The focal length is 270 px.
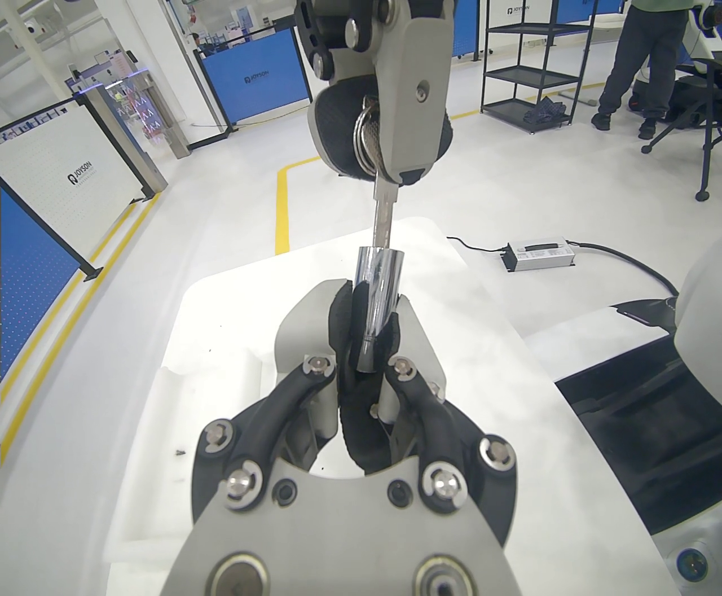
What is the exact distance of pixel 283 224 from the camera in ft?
6.655

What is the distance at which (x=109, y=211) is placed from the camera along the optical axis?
2.584 m

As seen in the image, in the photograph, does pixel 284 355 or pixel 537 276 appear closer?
pixel 284 355

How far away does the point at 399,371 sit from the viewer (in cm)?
8.8

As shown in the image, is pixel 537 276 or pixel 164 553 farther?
pixel 537 276

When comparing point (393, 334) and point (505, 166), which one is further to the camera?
point (505, 166)

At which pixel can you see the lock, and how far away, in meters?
(377,306), 0.105 meters

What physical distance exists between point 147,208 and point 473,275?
369.7 cm

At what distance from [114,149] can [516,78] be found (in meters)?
4.034

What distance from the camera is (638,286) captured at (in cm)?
102.9

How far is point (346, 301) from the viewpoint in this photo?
0.108m

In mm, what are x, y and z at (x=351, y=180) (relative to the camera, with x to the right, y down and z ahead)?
(53, -1030, 2250)

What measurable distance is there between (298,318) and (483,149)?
2630 mm

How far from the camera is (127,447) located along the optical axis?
3.516 ft

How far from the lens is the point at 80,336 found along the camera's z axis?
5.506ft

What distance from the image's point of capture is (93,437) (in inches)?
45.02

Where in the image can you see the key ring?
(366, 142)

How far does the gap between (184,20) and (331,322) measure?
5905 millimetres

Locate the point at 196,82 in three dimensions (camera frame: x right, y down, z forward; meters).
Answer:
(-2.171, -3.231, 3.715)
